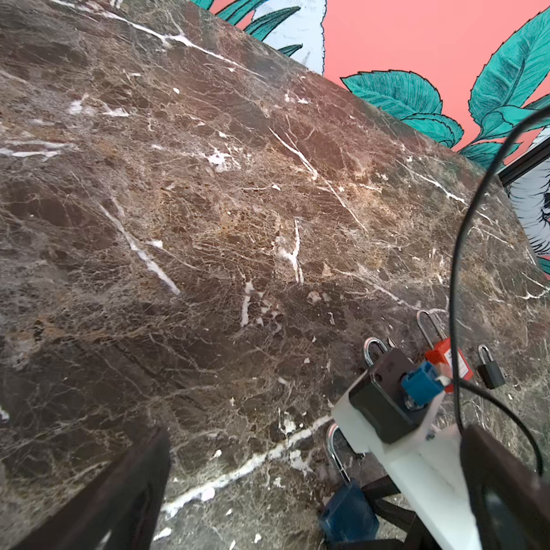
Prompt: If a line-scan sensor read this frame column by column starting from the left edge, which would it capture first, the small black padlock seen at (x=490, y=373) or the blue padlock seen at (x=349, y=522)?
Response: the blue padlock

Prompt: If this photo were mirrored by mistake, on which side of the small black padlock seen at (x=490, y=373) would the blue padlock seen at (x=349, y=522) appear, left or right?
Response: right

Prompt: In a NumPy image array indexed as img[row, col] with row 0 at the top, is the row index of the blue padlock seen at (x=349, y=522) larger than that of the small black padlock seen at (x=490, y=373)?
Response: yes

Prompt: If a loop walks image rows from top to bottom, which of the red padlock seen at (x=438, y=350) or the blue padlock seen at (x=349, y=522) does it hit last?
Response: the blue padlock

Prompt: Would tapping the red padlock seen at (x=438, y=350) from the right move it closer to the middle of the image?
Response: yes

